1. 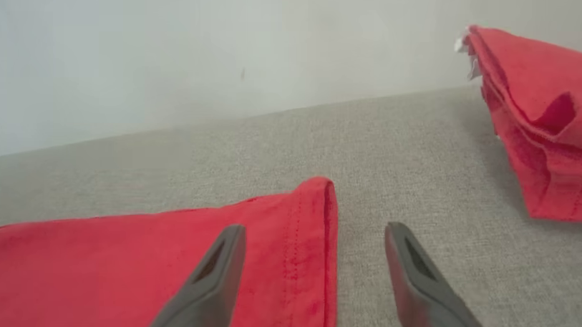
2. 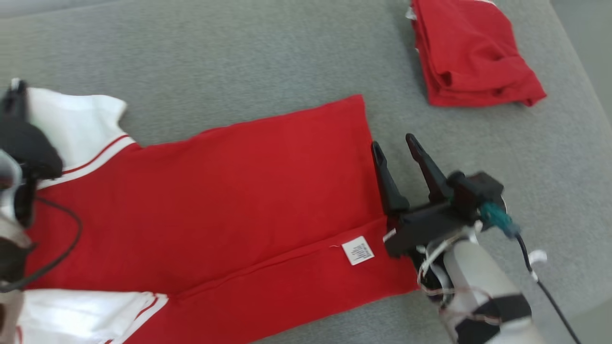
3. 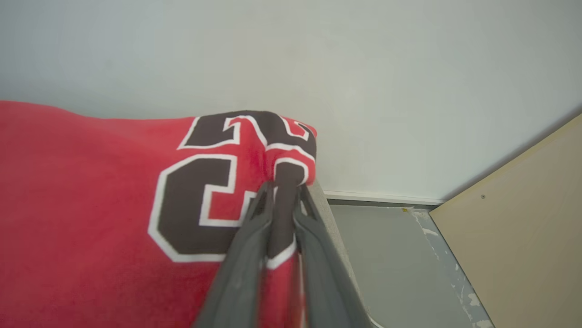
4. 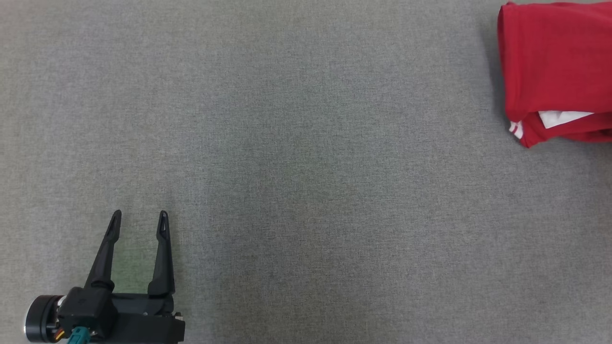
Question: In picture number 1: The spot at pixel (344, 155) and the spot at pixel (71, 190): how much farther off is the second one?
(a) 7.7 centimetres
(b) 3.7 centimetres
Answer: (b)

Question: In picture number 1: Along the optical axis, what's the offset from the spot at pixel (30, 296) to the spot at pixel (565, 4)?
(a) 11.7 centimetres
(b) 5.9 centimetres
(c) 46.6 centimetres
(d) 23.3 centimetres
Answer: (d)

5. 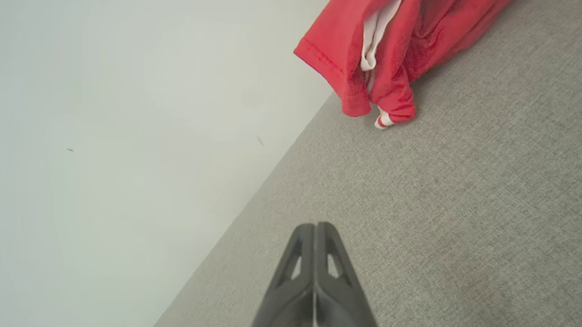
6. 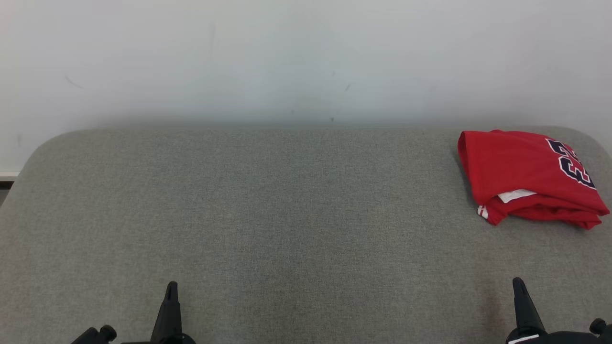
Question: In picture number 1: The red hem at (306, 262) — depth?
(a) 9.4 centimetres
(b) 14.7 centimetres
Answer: (b)

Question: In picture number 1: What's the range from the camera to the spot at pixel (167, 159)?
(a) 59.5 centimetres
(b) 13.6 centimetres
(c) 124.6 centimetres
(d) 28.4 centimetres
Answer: (d)

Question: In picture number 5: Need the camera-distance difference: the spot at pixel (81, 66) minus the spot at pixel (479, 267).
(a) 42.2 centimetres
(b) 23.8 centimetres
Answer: (a)

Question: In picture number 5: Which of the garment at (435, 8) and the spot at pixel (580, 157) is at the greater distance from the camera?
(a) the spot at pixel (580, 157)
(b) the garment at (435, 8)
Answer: (b)

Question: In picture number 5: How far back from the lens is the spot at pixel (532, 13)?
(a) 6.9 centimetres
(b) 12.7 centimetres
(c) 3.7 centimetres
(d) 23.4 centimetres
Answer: (d)

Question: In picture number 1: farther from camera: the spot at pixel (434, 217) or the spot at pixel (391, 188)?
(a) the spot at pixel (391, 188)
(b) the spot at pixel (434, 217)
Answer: (a)

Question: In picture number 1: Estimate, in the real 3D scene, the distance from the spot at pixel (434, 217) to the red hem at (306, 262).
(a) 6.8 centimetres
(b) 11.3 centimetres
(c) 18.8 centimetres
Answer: (a)

